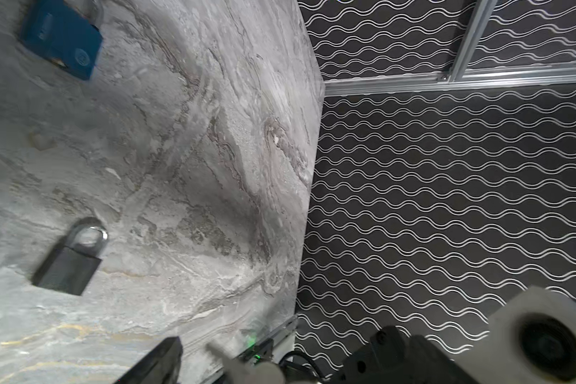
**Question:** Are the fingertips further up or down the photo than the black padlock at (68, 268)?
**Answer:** down

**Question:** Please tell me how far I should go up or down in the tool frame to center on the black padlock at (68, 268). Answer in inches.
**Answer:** 1.4 inches down

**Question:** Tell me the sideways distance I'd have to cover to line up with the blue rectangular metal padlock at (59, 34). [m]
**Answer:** 0.154 metres to the left

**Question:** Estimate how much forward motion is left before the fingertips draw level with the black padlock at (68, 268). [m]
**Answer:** ~0.077 metres

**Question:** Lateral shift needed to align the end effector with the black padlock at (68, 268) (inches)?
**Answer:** 6.6 inches to the left

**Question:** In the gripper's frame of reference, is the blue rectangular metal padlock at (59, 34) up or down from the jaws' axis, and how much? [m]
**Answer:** 0.108 metres up

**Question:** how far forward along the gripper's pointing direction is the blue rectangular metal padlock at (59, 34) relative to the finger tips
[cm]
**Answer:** ~12.6 centimetres

